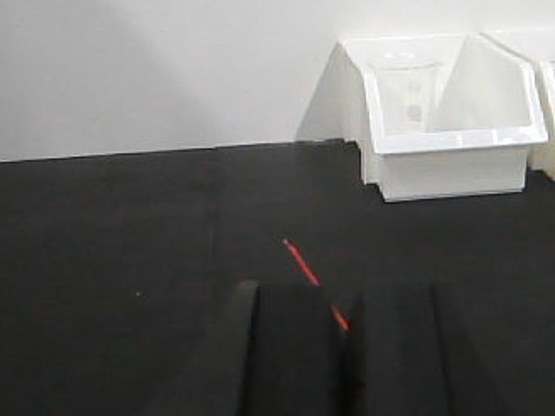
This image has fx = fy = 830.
Check if point (x=544, y=39) is closer to camera than point (x=213, y=287).
A) No B) Yes
A)

Which has the larger distance to the camera, point (x=392, y=398) or point (x=287, y=152)?
A) point (x=392, y=398) B) point (x=287, y=152)
B)

Camera-to-point (x=265, y=295) range?
A) 11.5 centimeters B) 22.3 centimeters C) 5.9 centimeters D) 3.1 centimeters
A)

Which sits further from the lens, point (x=260, y=320) or point (x=463, y=112)?
A) point (x=260, y=320) B) point (x=463, y=112)
B)

